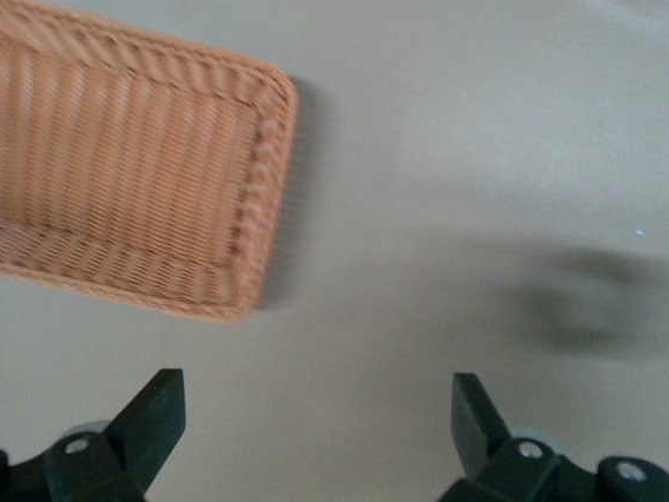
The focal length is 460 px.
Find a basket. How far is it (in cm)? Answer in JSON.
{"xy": [276, 172], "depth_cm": 41.2}
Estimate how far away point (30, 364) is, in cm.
49.8
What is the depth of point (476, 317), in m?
0.518
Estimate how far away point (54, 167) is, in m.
0.457
